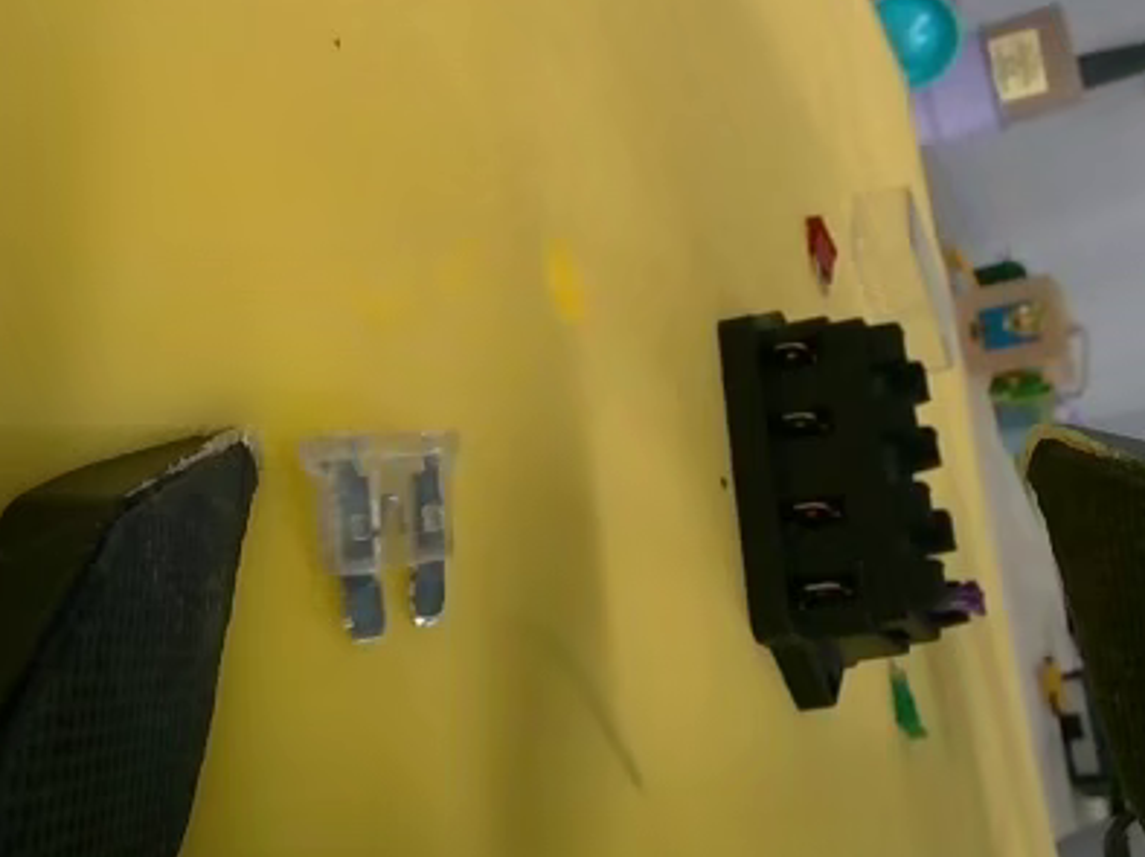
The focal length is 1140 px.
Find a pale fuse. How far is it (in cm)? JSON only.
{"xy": [385, 530], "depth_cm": 10.8}
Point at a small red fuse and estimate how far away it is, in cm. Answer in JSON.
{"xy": [820, 242], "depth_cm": 32.8}
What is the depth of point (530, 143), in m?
0.168
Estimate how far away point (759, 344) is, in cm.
22.4
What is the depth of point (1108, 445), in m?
0.089
